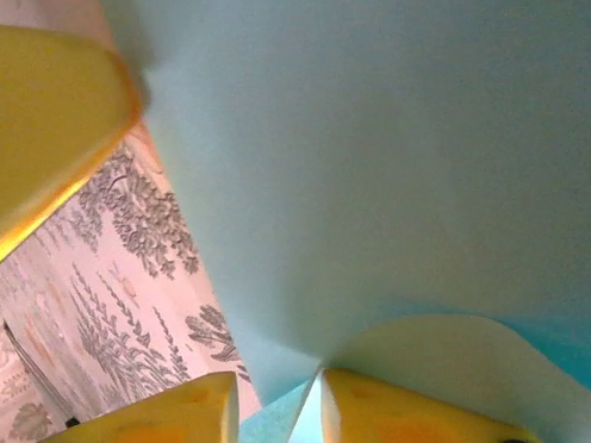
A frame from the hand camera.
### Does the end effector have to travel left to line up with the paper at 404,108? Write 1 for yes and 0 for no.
0

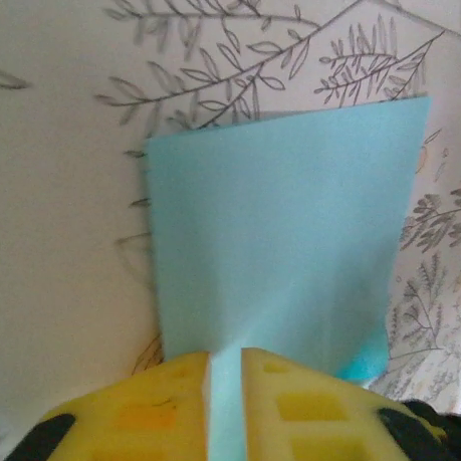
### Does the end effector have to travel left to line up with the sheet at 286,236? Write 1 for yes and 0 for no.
0

